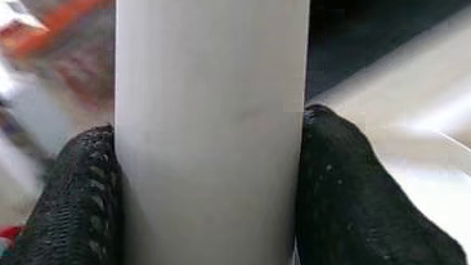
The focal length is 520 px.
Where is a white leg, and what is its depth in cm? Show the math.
Position in the image: (219, 133)
Edges: (117, 128), (301, 133)
Size in pixels = √((301 - 117)² + (133 - 128)²) = 184 px
Actual size ≈ 2.9 cm
Distance = focal length × actual size / size in pixels = 520 × 2.9 / 184 = 8.2 cm
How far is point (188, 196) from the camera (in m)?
0.078
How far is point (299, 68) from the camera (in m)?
0.079
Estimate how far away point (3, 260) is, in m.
0.064
